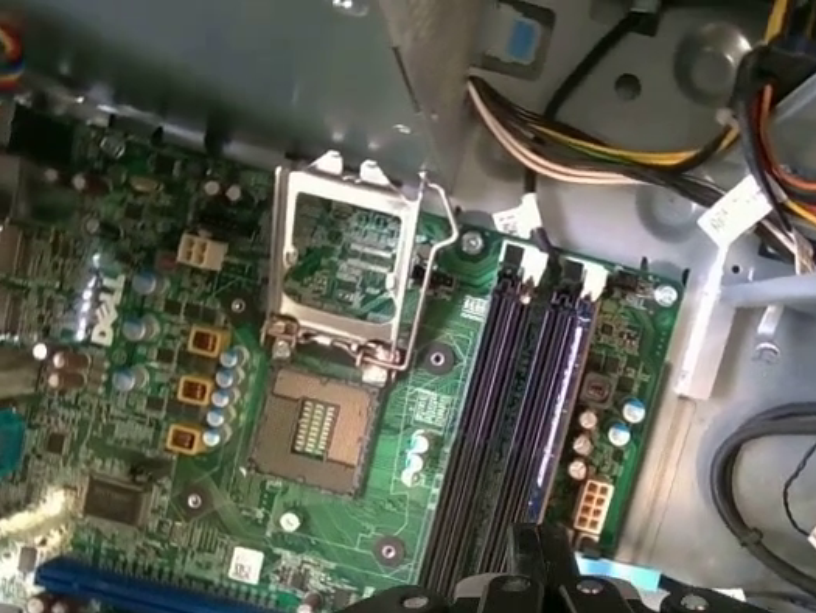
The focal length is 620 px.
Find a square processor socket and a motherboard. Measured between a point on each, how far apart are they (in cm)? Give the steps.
Square processor socket: at (316, 423), depth ≈ 22.5 cm
Motherboard: at (288, 400), depth ≈ 22.2 cm
Offset across the image ≈ 1.3 cm
Depth offset = 22.5 - 22.2 = 0.3 cm
Total distance = √(offset across the image² + depth offset²) = √(1.3² + 0.3²) = 1.3 cm
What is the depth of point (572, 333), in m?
0.217
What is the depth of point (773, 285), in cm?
17.8
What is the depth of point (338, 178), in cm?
19.4
